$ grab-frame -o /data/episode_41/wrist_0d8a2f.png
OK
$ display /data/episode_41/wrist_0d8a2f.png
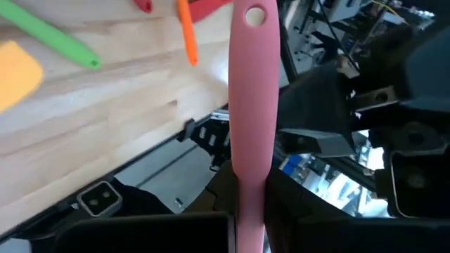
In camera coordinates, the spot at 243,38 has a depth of 0.077 m.
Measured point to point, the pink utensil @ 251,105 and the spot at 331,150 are 0.090 m apart.
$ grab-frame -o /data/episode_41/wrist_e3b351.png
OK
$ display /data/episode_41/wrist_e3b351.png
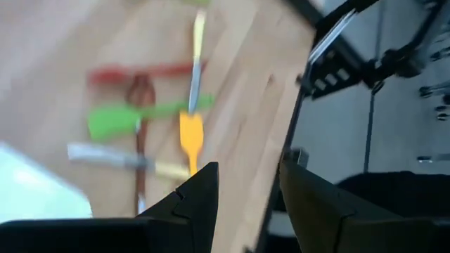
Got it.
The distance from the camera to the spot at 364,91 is 2.572 m.
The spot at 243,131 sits 0.444 m from the camera.
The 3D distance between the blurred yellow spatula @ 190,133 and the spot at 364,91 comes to 2.776 m.
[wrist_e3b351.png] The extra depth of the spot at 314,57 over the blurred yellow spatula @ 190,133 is 0.262 m.
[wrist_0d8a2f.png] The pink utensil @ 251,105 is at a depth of 0.082 m.
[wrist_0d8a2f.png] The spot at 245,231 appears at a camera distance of 0.097 m.
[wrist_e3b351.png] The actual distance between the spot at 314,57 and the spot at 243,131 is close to 0.338 m.
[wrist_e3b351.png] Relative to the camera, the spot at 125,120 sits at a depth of 0.317 m.
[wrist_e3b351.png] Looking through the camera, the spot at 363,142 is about 2.337 m away.
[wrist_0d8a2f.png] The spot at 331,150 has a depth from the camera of 0.147 m.
